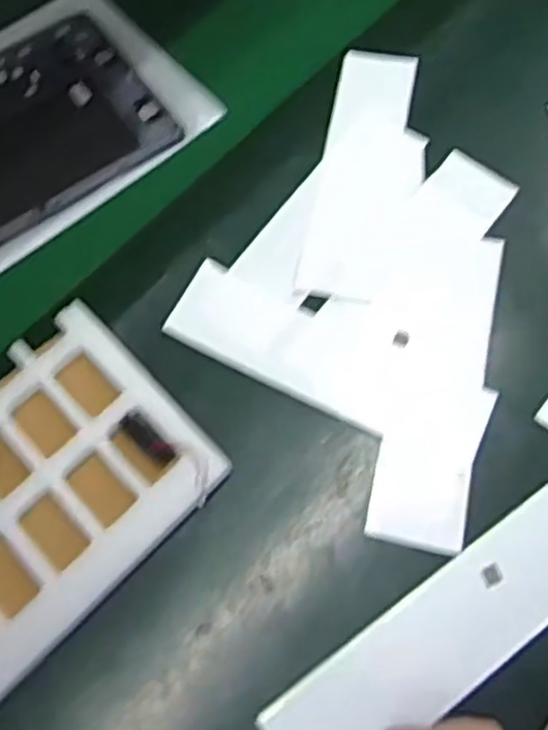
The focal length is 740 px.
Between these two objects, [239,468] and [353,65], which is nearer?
[239,468]

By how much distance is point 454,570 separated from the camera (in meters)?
0.459

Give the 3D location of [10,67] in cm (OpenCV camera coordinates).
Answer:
(-22.1, -25.0, 59.3)

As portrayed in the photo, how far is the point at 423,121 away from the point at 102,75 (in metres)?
0.266

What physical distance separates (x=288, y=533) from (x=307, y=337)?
12.7cm

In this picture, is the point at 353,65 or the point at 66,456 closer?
the point at 66,456

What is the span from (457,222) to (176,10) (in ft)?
1.225

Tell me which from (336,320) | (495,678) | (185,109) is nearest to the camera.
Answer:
(495,678)

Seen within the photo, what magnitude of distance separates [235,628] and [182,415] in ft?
0.414

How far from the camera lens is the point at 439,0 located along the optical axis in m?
0.605

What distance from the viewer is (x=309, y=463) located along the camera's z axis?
1.555 feet

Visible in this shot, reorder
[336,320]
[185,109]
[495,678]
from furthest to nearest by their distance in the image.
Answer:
[185,109] → [336,320] → [495,678]

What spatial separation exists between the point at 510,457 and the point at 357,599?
0.421 feet

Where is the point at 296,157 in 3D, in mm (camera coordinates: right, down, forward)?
(17, -161, 555)

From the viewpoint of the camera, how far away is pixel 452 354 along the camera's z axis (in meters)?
0.499

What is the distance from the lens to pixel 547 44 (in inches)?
23.29

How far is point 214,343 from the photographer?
0.497 metres

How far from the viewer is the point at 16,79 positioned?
589 mm

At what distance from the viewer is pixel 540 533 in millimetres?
460

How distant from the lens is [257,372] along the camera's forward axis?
19.41 inches

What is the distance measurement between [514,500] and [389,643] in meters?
0.113

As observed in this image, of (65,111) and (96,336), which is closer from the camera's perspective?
(96,336)

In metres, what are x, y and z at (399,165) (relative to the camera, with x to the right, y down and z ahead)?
(0.096, -0.153, 0.550)
